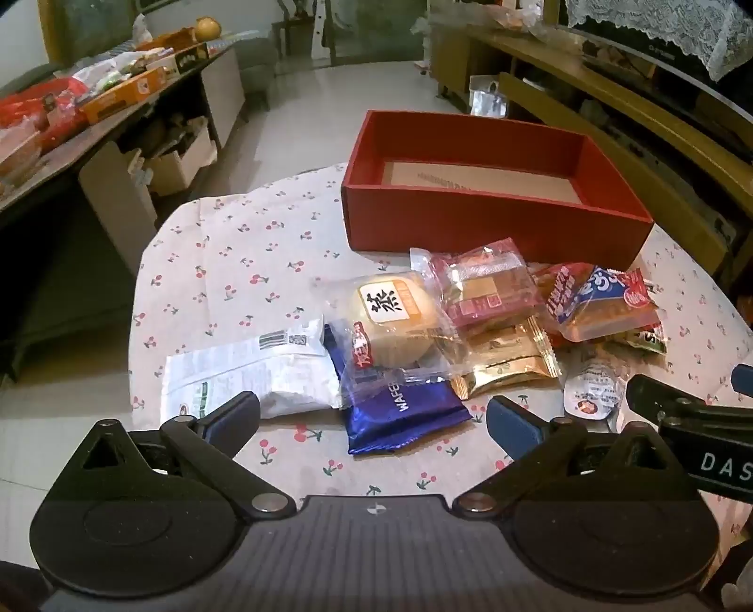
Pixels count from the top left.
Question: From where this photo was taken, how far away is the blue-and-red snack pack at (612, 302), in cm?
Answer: 18.9

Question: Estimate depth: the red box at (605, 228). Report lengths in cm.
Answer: 25.6

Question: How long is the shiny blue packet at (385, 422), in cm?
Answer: 7.3

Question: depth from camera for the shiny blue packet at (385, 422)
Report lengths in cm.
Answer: 20.5

